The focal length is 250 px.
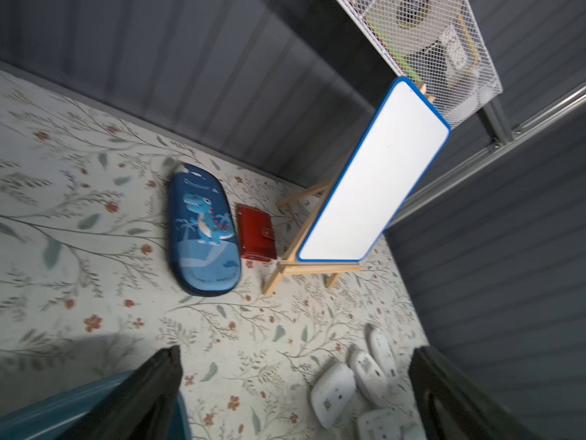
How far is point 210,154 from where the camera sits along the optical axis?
53.5cm

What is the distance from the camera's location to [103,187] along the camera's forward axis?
358 mm

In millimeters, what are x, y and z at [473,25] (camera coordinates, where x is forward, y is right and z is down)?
(353, 257, -260)

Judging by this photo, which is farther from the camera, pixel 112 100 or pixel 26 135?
pixel 112 100

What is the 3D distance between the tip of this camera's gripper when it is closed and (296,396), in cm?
36.6

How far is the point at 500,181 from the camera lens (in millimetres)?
756

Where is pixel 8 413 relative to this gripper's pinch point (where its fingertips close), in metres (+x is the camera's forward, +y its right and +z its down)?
(0.119, -0.249, 0.107)

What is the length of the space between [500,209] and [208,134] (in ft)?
2.774

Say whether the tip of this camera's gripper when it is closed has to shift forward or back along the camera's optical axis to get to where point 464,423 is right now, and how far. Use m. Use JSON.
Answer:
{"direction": "back", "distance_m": 0.029}

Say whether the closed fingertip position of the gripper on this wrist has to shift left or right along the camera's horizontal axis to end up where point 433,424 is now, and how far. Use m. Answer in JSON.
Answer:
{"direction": "right", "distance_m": 0.046}

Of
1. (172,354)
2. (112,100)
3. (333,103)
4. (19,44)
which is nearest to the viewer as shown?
(172,354)

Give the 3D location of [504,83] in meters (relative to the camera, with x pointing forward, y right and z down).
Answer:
(0.668, 0.573, -0.346)

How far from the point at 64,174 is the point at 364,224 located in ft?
1.560

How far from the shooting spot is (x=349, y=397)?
0.430 metres

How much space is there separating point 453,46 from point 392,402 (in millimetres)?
628

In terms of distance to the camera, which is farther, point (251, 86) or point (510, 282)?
point (510, 282)

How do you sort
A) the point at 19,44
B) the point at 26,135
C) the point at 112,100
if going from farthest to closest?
the point at 112,100
the point at 19,44
the point at 26,135

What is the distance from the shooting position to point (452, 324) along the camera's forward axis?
0.774 meters

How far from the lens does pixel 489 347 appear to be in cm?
69.9

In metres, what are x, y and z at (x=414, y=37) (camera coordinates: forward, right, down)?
(0.348, 0.171, -0.241)

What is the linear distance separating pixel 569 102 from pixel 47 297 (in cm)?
113.4

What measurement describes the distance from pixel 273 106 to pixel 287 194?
20.6 cm

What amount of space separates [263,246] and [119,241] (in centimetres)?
23.1

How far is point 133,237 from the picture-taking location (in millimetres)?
351

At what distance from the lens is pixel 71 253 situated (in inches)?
11.69

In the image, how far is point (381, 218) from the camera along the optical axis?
492mm
